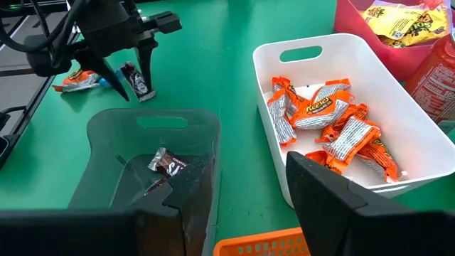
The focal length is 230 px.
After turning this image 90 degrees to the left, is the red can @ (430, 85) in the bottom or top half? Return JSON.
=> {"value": "top"}
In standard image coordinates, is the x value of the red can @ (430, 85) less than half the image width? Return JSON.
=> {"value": "no"}
